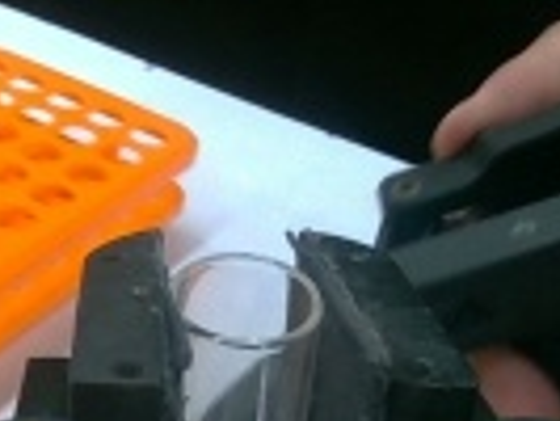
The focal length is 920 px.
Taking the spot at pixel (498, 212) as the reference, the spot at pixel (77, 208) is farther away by 6.1 inches.
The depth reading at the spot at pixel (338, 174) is 19.6 inches.
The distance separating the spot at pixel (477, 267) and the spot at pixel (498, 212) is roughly 1.4 inches.
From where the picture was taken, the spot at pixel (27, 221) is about 12.7 inches away.
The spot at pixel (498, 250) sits 5.8 inches from the camera.
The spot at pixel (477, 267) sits 5.6 inches from the camera.
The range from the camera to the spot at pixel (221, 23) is 49.5 inches.
